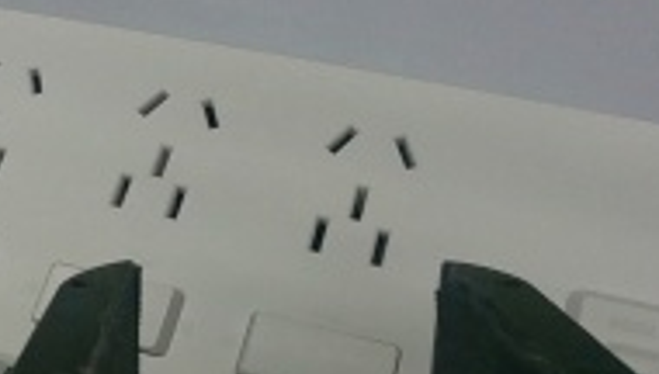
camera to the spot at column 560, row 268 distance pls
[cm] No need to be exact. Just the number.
15
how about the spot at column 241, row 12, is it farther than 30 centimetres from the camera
No.
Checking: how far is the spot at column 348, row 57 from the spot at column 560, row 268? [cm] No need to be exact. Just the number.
9
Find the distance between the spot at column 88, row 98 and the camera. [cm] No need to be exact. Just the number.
17
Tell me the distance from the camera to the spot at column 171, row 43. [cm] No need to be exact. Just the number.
18
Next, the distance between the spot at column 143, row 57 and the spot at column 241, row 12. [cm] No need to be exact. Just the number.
5
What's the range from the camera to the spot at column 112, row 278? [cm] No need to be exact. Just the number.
9
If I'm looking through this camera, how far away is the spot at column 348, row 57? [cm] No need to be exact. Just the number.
21
